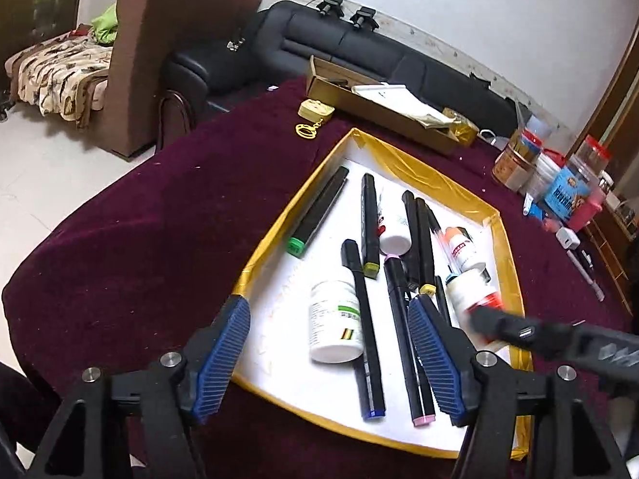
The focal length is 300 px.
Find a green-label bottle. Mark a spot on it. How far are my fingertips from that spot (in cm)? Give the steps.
Where the fingertips would meet: pixel (328, 300), depth: about 13.1 cm
Green-label bottle: pixel (336, 323), depth: about 16.4 cm
Ahead = object depth - fingertip depth = 16.4 - 13.1 = 3.3 cm
Right of the fingertips: about 0.5 cm
Down from the fingertips: about 2.2 cm
Total distance = sqrt(ahead^2 + right^2 + down^2) = sqrt(3.3^2 + 0.5^2 + 2.2^2) = 4.0 cm
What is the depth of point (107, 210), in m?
0.182
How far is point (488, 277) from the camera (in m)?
0.289
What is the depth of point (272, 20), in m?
1.343
